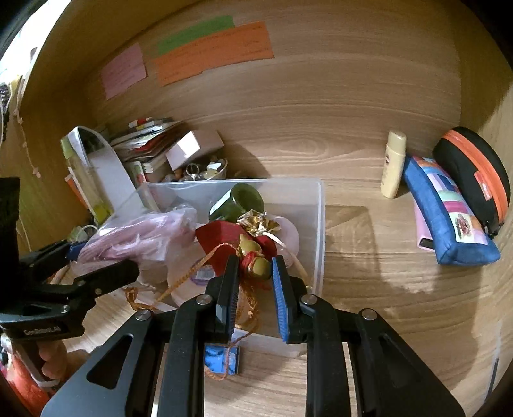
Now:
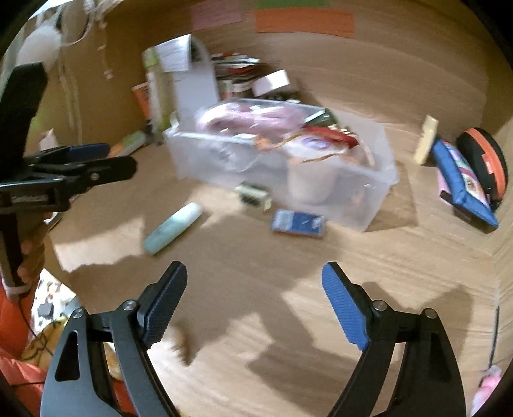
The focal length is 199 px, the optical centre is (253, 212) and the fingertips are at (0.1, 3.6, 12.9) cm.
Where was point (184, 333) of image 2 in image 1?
out of view
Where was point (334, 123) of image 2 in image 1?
[246, 211]
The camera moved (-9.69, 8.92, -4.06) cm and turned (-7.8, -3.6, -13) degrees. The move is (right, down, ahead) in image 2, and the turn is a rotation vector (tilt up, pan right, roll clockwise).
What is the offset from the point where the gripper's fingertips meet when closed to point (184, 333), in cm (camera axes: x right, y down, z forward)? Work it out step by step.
Match in image 1: out of view, so can't triangulate
Depth by eye ≈ 12.7 cm
Right of the camera ≈ -5.4 cm
Down from the camera ≈ 9.4 cm
Offset = (right, down, depth) - fingertips = (-5.4, 9.4, 12.7) - (0.1, 3.6, 12.9) = (-5.5, 5.8, -0.2) cm
Between the fingers? no
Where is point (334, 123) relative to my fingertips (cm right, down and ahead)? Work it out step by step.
Match in image 1: (246, 211)
Lens distortion: too large to triangulate
Depth by eye ≈ 23.1 cm
Right of the camera ≈ 10.8 cm
Down from the camera ≈ -12.0 cm
Offset = (right, down, depth) - fingertips = (10.8, -12.0, 23.1) - (0.1, 3.6, 12.9) = (10.7, -15.6, 10.2) cm
Between the fingers? no
